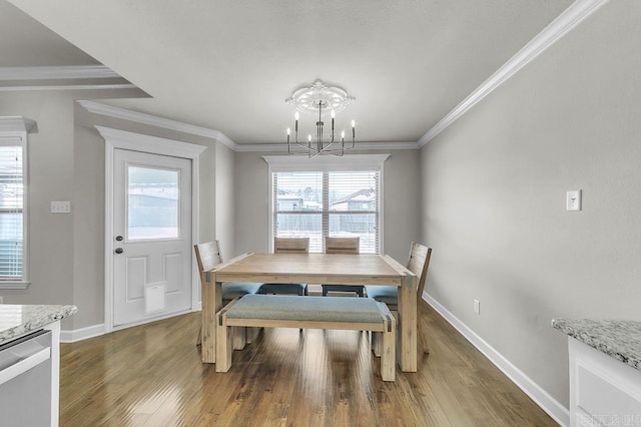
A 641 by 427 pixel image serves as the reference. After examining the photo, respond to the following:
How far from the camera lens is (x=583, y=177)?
1.46 meters

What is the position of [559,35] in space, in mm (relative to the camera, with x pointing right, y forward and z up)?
(1381, 1592, 1028)

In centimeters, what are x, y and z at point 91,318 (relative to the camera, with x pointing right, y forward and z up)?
(-229, 276, -105)

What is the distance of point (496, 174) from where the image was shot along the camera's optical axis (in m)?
2.25

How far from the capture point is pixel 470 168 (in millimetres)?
2672

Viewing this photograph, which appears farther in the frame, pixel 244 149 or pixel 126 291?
pixel 244 149

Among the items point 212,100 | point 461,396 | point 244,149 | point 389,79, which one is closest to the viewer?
point 461,396

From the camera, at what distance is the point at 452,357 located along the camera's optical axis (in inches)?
92.3

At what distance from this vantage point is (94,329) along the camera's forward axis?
2764 mm

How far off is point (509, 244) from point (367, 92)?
1731 millimetres

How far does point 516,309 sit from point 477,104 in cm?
178

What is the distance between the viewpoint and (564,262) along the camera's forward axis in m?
1.57

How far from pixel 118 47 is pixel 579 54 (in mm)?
2800

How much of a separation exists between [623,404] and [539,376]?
1.20m

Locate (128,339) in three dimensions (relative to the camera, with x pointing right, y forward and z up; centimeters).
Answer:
(-188, 270, -123)

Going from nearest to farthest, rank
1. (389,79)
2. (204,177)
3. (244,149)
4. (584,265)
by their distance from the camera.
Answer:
(584,265)
(389,79)
(204,177)
(244,149)

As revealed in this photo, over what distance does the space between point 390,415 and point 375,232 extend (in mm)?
2964

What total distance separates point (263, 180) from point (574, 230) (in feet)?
12.6

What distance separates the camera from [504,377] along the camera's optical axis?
6.68 feet

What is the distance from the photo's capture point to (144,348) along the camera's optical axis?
2.52m

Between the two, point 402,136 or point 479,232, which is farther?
point 402,136

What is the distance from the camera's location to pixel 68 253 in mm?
2623

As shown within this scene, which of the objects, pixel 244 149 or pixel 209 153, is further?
pixel 244 149
